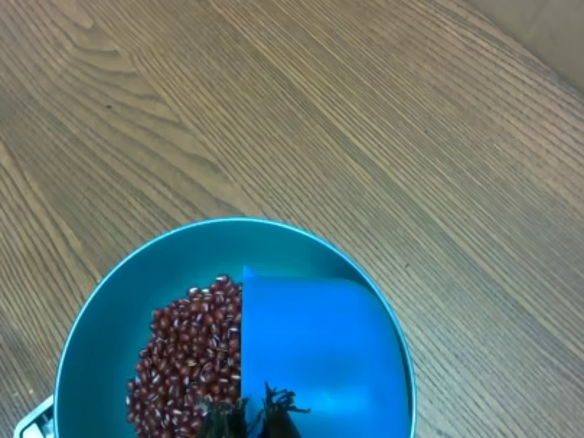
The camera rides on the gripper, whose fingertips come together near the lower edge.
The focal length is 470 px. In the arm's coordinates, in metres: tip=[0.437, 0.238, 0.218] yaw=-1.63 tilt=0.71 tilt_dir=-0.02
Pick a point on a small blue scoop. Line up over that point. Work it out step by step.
Small blue scoop: pixel (319, 339)
Spot straight below the gripper: (273, 405)
Error right in the picture ≈ 0.019 m
Error up in the picture ≈ 0.028 m
Picture right, in the arm's axes = (cos(yaw), sin(yaw)) = (cos(-1.63), sin(-1.63)) = (-0.059, -0.998)
Picture up, in the arm's axes = (-sin(yaw), cos(yaw)) = (0.998, -0.059)
Move = error right × picture right + error up × picture up = 0.019 × (-0.059, -0.998) + 0.028 × (0.998, -0.059) = (0.027, -0.021) m
Target = tip + move = (0.437, 0.238) + (0.027, -0.021) = (0.464, 0.217) m
Length of the move = √(0.027² + (-0.021)²) = 0.034 m
Lined up already (within 0.02 m)? 0.034 ≥ 0.02, so no
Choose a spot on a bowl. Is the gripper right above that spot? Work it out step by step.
Bowl: pixel (211, 247)
Spot straight below the gripper: (273, 405)
Error right in the picture ≈ -0.033 m
Error up in the picture ≈ 0.084 m
Picture right, in the arm's axes = (cos(yaw), sin(yaw)) = (cos(-1.63), sin(-1.63)) = (-0.059, -0.998)
Picture up, in the arm's axes = (-sin(yaw), cos(yaw)) = (0.998, -0.059)
Move = error right × picture right + error up × picture up = -0.033 × (-0.059, -0.998) + 0.084 × (0.998, -0.059) = (0.086, 0.028) m
Target = tip + move = (0.437, 0.238) + (0.086, 0.028) = (0.523, 0.266) m
Length of the move = √(0.086² + 0.028²) = 0.090 m
Lined up (within 0.02 m)? 0.090 ≥ 0.02, so no
